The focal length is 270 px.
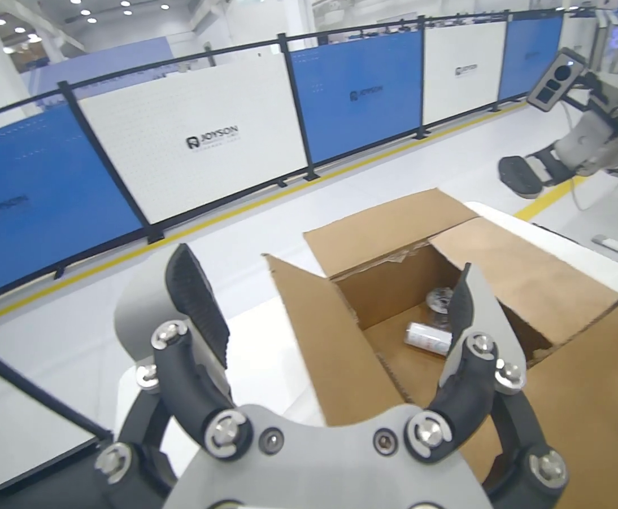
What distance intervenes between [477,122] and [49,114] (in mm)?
4081

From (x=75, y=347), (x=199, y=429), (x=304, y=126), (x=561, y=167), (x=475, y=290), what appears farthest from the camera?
(x=304, y=126)

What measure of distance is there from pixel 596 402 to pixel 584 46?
19.784ft

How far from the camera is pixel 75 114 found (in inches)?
67.75

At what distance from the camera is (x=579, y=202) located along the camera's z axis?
1.582 meters

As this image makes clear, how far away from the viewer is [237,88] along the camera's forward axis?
2.085 m

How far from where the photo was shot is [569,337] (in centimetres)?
26.8

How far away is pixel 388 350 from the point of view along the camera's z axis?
462mm

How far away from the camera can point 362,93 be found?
2.553 meters

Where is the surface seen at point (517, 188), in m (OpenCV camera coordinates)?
(0.232, -0.074, 0.279)

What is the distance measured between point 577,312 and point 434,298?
0.668ft

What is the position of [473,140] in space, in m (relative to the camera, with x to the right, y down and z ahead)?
(1.772, -1.233, 2.739)

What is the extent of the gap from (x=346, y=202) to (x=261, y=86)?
1.156 metres

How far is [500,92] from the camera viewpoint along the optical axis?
3225mm

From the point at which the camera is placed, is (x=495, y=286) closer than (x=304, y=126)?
Yes

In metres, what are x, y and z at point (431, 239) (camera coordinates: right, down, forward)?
(0.206, -0.025, 0.440)

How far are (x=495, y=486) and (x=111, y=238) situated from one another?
104.06 inches

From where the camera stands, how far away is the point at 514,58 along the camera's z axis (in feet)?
9.966

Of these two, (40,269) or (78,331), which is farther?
(40,269)

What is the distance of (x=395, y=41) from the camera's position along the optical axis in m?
2.430

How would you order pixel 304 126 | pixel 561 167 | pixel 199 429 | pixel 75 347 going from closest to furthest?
pixel 199 429 < pixel 561 167 < pixel 75 347 < pixel 304 126

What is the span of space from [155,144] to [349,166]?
1756 mm

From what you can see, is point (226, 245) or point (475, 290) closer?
point (475, 290)
